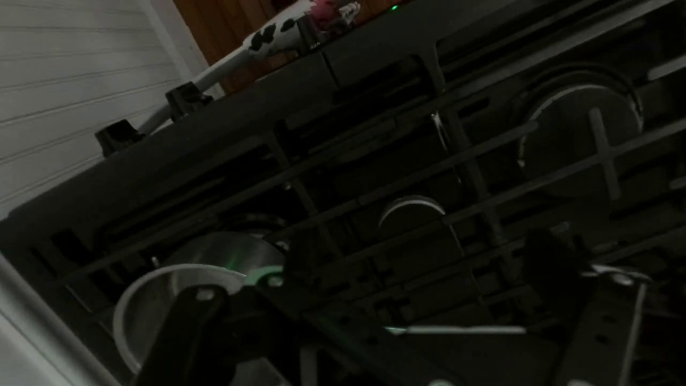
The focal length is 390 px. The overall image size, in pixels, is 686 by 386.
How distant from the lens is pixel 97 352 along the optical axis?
1.440 ft

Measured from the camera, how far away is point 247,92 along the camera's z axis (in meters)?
0.33

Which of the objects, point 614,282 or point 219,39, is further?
point 219,39

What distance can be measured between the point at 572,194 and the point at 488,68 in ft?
0.49

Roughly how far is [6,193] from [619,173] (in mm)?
713

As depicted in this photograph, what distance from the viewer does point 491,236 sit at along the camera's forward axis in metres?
0.38

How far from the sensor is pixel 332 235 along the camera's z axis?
0.38 metres

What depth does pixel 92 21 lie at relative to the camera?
82.2 centimetres

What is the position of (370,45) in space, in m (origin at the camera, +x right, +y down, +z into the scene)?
(0.019, -0.117, 0.307)

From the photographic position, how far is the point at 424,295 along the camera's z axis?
42.6cm

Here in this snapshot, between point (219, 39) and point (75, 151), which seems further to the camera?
point (219, 39)

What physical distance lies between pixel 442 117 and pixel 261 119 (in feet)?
0.50

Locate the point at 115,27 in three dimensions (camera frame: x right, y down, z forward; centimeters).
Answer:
(-52.3, -38.1, 89.4)

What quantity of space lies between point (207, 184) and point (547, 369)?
0.35 metres

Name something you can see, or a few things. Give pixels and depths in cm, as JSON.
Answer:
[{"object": "pot", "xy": [215, 249], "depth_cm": 34.4}]

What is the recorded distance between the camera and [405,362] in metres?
0.07

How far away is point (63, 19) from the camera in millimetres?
743
